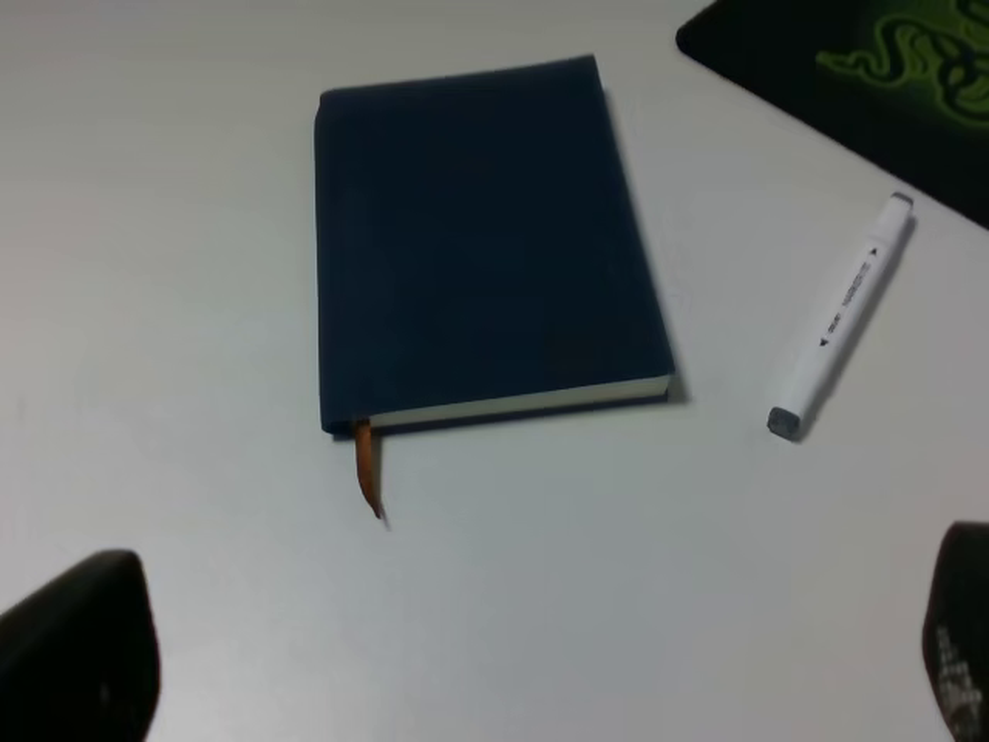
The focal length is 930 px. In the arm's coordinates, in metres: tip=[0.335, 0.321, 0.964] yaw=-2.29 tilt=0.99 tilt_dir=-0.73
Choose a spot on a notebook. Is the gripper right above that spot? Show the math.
Notebook: at (472, 249)
Going straight down, the gripper lands: below the picture
Error right in the picture ≈ -0.013 m
Error up in the picture ≈ 0.257 m
Picture right, in the arm's axes = (cos(yaw), sin(yaw)) = (cos(-2.29), sin(-2.29)) = (-0.659, -0.752)
Picture up, in the arm's axes = (-sin(yaw), cos(yaw)) = (0.752, -0.659)
Move = error right * picture right + error up * picture up = -0.013 * (-0.659, -0.752) + 0.257 * (0.752, -0.659) = (0.202, -0.160) m
Goal = tip + move = (0.335, 0.321) + (0.202, -0.160) = (0.537, 0.161) m
Length of the move = sqrt(0.202^2 + (-0.160)^2) = 0.258 m
Lined up (within 0.02 m)? 0.258 >= 0.02, so no
